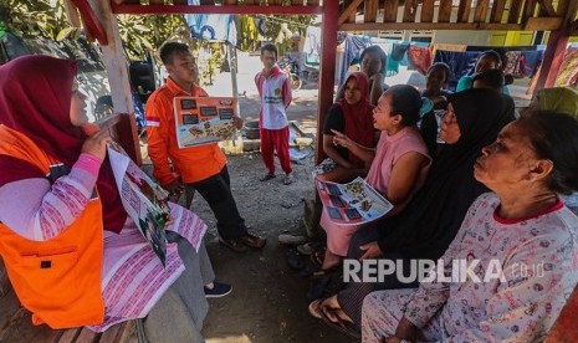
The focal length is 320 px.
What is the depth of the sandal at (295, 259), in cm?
301.8
